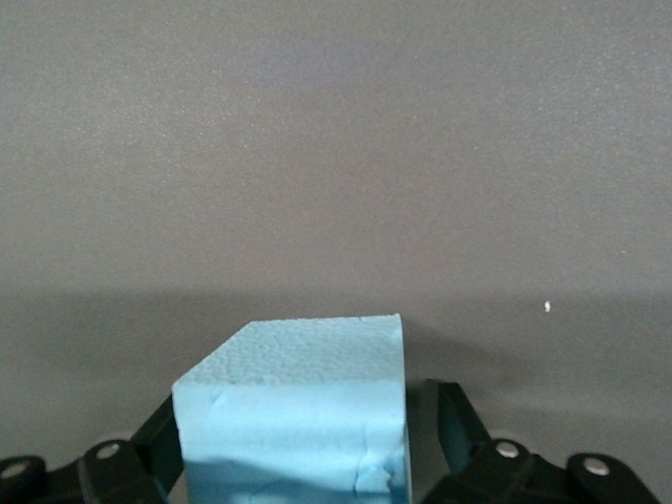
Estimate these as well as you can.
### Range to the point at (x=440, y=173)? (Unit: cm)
14.4 centimetres

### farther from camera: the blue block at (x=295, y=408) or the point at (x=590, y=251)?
the point at (x=590, y=251)

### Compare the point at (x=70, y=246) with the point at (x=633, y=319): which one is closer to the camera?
the point at (x=633, y=319)

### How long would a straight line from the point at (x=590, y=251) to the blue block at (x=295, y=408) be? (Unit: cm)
11.3 centimetres

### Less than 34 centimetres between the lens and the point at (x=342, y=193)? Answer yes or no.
yes

